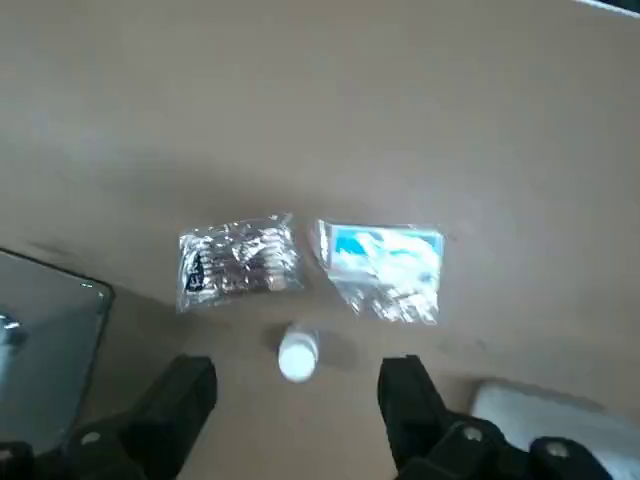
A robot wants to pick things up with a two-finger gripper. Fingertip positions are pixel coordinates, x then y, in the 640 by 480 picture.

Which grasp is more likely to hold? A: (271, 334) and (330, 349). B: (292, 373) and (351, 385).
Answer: A

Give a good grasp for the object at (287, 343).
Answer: [[270, 342], [328, 354]]

